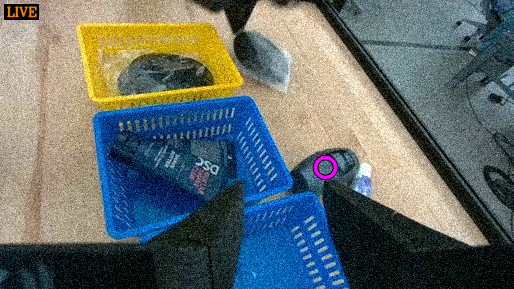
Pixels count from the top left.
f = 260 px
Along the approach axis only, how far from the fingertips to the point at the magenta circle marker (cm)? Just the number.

16.0

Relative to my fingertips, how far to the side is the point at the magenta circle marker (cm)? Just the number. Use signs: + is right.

6.2

